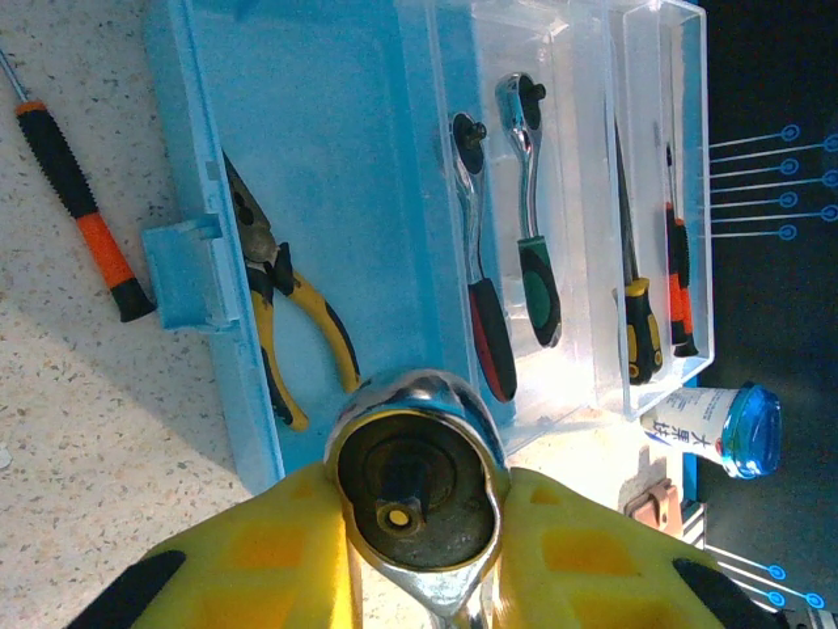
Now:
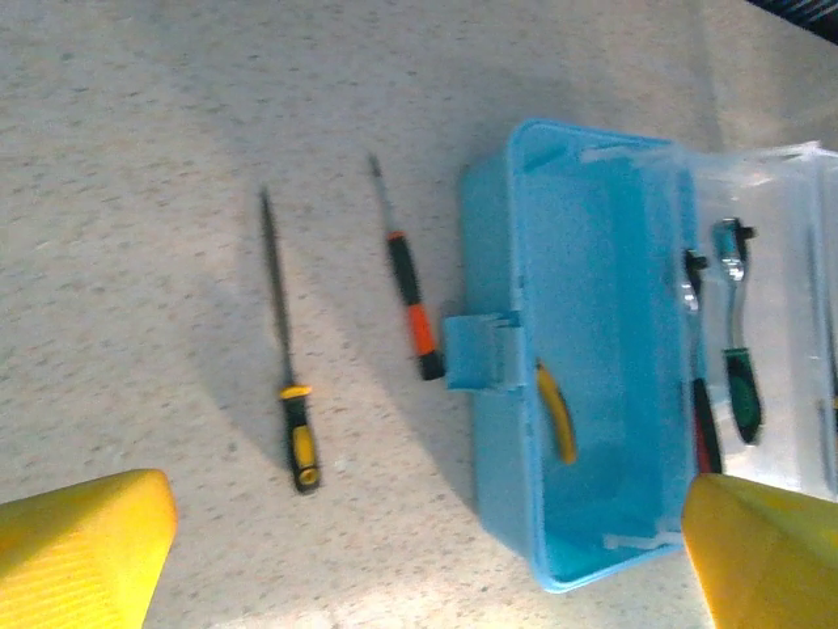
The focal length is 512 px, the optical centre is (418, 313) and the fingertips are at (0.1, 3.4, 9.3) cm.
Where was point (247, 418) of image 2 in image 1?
out of view
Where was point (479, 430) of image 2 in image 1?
[219, 375]
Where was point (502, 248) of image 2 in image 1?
[190, 121]
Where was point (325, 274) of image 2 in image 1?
out of view
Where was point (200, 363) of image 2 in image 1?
out of view
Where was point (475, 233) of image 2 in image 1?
[167, 105]
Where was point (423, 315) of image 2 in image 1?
[106, 229]
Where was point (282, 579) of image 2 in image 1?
out of view
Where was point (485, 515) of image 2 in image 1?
[243, 475]
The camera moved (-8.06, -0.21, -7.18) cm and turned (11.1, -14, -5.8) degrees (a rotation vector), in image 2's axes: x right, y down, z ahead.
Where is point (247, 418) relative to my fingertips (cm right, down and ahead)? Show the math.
Same point in image 1: out of view, so can't triangulate
Depth by eye ≈ 28.2 cm
Right of the camera = (x - centre x) * depth / focal length = (247 - 418) * 28.2 / 512 = -9.4 cm
Down from the camera = (y - centre y) * depth / focal length = (418 - 313) * 28.2 / 512 = 5.8 cm
From the fingertips = (right, down, depth) - fingertips = (-9.4, 5.8, 28.2) - (0.1, 3.4, 9.3) = (-9.5, 2.4, 18.9) cm
Between the fingers? no
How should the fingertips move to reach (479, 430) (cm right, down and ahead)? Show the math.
Same point in image 1: (219, 375)
Lens distortion: small
Without the rotation = (219, 375) rotated by (-11.1, 14, 5.8) degrees = (338, 458)
Shift in x = 338 - 479 = -141 px
Pixels from centre = 338 - 418 = -80 px
Depth = (focal length * move right - pixels from centre * move ahead) / shift = (512 * (-8.06) - (-80) * (-7.18)) / (-141) = (-4126.72 - 574.4) / (-141) = -4701.12 / (-141) = 33.3 cm
Right of the camera = (x - centre x) * depth / focal length = (479 - 418) * 33.3 / 512 = 4.0 cm
Down from the camera = (y - centre y) * depth / focal length = (430 - 313) * 33.3 / 512 = 7.6 cm
From the fingertips = (right, down, depth) - fingertips = (4.0, 7.6, 33.3) - (0.1, 3.4, 9.3) = (3.9, 4.2, 24.0) cm
Between the fingers? no
